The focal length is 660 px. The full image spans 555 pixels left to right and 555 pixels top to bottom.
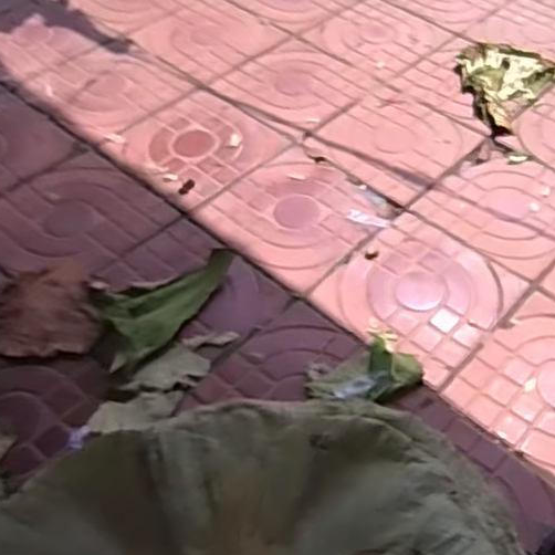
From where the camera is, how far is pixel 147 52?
2087 millimetres

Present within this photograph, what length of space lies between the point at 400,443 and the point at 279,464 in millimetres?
122

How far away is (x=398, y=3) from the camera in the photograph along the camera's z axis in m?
2.102

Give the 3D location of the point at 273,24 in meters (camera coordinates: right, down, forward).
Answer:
(0.006, -0.768, 2.095)

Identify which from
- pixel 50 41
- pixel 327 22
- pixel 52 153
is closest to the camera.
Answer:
pixel 52 153

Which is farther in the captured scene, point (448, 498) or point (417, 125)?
point (417, 125)

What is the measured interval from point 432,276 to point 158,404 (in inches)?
21.85

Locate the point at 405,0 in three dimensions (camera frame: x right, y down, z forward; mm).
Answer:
(419, -885, 2119)

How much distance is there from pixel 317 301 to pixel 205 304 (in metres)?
0.216

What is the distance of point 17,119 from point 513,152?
4.302 feet

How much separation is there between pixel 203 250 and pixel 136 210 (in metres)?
0.222

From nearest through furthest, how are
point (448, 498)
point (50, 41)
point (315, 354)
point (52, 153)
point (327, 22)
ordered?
1. point (448, 498)
2. point (315, 354)
3. point (52, 153)
4. point (327, 22)
5. point (50, 41)

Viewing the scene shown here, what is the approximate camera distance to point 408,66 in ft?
5.991

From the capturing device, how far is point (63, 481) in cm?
68.8

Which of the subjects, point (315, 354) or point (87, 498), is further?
point (315, 354)

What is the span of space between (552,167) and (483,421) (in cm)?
68.8

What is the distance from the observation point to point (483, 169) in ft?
4.801

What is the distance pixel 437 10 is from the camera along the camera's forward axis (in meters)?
2.041

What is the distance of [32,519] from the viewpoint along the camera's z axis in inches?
26.74

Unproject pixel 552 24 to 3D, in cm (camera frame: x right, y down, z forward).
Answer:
(83.1, -76.5, 191.2)

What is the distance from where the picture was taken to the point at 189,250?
145.9cm

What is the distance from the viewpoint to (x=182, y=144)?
1.705 metres

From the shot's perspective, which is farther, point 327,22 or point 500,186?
point 327,22
